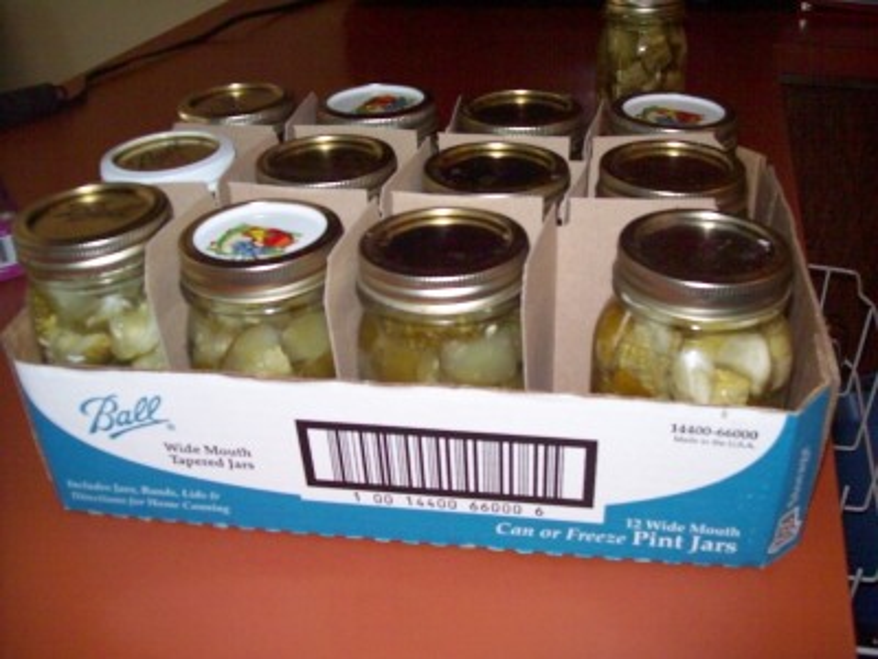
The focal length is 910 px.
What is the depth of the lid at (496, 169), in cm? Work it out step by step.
Opposite edges: (424, 163), (570, 177)
True size ≈ 7.9 cm
Apparent size = √((570 - 424)² + (177 - 163)²) = 147 px
Distance from the camera = focal length × true size / apparent size = 910 × 7.9 / 147 = 48.9 cm
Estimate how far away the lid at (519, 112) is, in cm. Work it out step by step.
Opposite edges: (458, 112), (583, 114)
True size ≈ 7.8 cm
Apparent size = √((583 - 458)² + (114 - 112)²) = 125 px
Distance from the camera = focal length × true size / apparent size = 910 × 7.8 / 125 = 56.8 cm
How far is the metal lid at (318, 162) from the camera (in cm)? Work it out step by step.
Opposite edges: (259, 157), (397, 165)
True size ≈ 7.6 cm
Apparent size = √((397 - 259)² + (165 - 157)²) = 138 px
Distance from the camera = focal length × true size / apparent size = 910 × 7.6 / 138 = 50.1 cm
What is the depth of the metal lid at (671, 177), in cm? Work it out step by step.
Opposite edges: (599, 162), (746, 182)
True size ≈ 7.8 cm
Apparent size = √((746 - 599)² + (182 - 162)²) = 148 px
Distance from the camera = focal length × true size / apparent size = 910 × 7.8 / 148 = 48.0 cm
